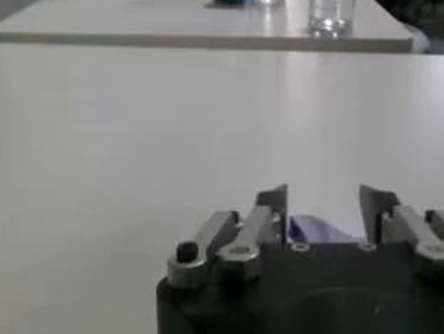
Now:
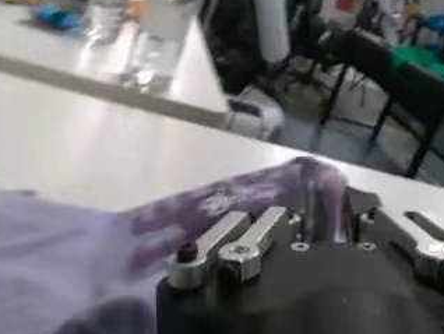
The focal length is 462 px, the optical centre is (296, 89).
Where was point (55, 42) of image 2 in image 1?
[241, 15]
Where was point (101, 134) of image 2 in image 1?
[325, 79]
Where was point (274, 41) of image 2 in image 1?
out of view
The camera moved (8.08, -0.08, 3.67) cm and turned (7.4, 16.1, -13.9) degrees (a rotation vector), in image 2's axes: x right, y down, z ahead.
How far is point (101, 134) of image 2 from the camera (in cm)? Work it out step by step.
Match in image 1: (325, 79)
Lens distortion: small
With the camera's turn undone = (325, 79) rotated by (-7.4, -16.1, 13.9) degrees = (189, 130)
Parallax in x = 189 − 101 = 88 px
Pixels from centre = 189 − 296 = -107 px
Depth = (focal length × move right − pixels from centre × move ahead) / parallax = (462 × 8.08 − (-107) × 3.67) / 88 = (3732.96 − (-392.69)) / 88 = 4125.65 / 88 = 46.9 cm
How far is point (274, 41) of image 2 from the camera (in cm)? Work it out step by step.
Match in image 1: out of view, so can't triangulate
Estimated depth ≈ 232.4 cm
